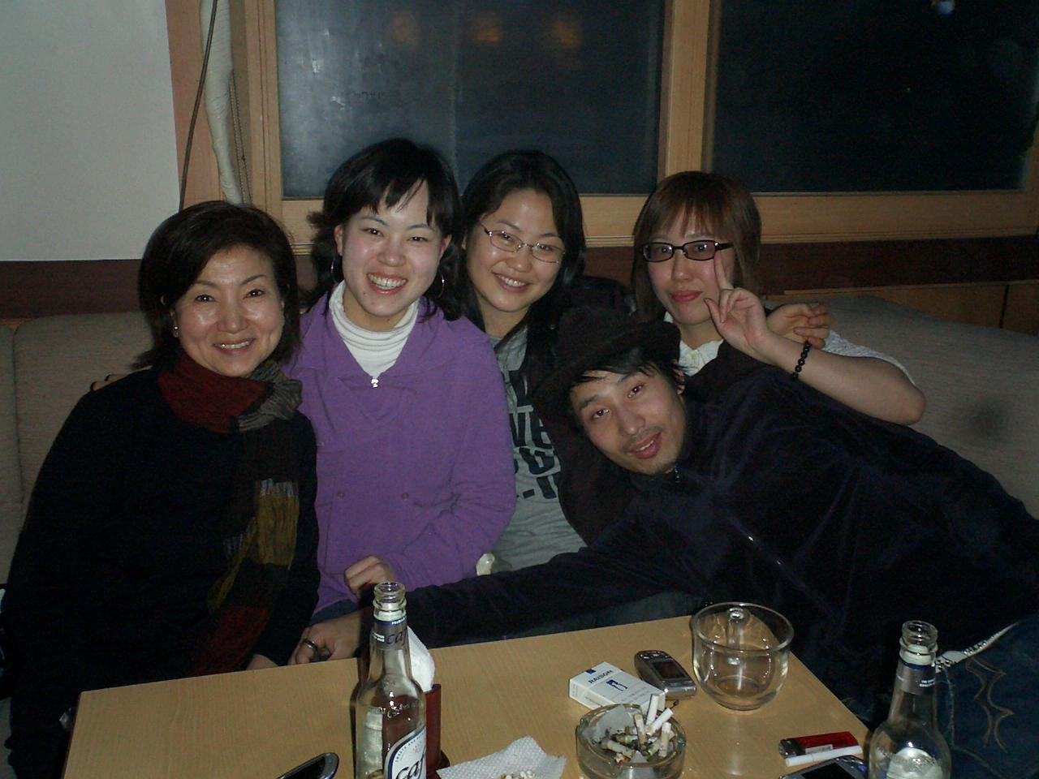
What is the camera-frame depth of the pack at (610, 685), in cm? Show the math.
Edge pixels: (569, 697), (663, 692)
Real size parallel to the image plane ≈ 10.2 cm
Apparent size = √((663 - 569)² + (697 - 692)²) = 94 px
Focal length ≈ 1110 px
Depth = focal length × real size / apparent size = 1110 × 10.2 / 94 = 120.4 cm
